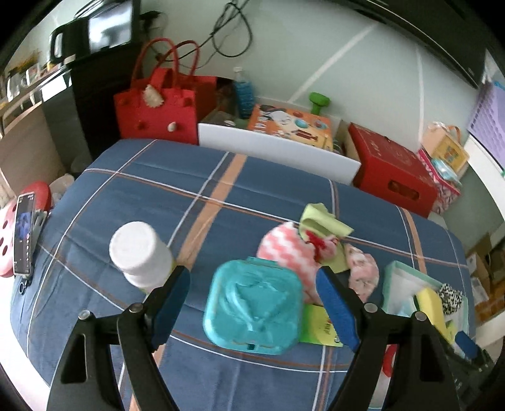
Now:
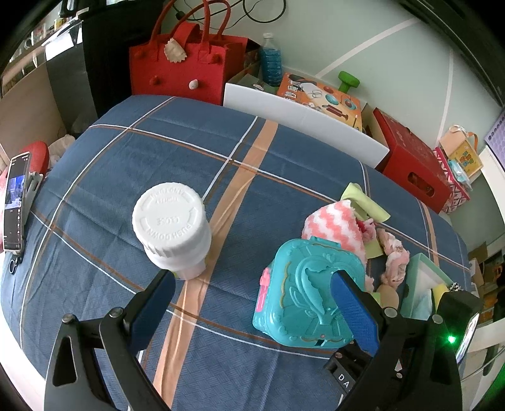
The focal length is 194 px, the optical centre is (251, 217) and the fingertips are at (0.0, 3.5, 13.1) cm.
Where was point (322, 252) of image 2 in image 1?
[253, 269]
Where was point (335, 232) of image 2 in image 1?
[281, 252]
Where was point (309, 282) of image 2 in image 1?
[238, 295]
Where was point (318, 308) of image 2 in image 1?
[247, 316]
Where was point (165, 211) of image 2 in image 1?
[130, 242]
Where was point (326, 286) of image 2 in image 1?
[255, 298]
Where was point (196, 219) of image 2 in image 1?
[150, 248]
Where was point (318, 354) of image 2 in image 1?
[280, 365]
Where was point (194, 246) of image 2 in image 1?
[152, 268]
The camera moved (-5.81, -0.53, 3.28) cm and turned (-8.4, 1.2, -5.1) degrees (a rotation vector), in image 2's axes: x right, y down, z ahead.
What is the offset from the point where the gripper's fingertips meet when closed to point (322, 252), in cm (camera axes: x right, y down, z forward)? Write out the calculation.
In image 1: (253, 269)
Lens distortion: small
With the camera's turn undone = (253, 269) rotated by (8.4, -1.2, 5.1) degrees = (246, 239)
Shift in x = 246 − 322 = -76 px
Pixels from centre = 246 − 251 = -5 px
Depth = (focal length × move right − pixels from centre × move ahead) / shift = (194 × (-5.81) − (-5) × 3.28) / (-76) = (-1127.14 − (-16.4)) / (-76) = -1110.74 / (-76) = 14.6 cm
Right of the camera ≈ 5.7 cm
Down from the camera ≈ 2.8 cm
Offset = (right, down, depth) − fingertips = (5.7, 2.8, 14.6) − (0.0, 3.5, 13.1) = (5.7, -0.7, 1.5) cm
Between the fingers? no
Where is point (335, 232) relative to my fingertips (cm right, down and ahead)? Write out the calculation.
In image 1: (281, 252)
Lens distortion: too large to triangulate
Estimated depth ≈ 17.8 cm
Right of the camera ≈ 8.3 cm
Down from the camera ≈ 1.5 cm
Offset = (right, down, depth) − fingertips = (8.3, 1.5, 17.8) − (0.0, 3.5, 13.1) = (8.3, -2.0, 4.7) cm
Between the fingers? no
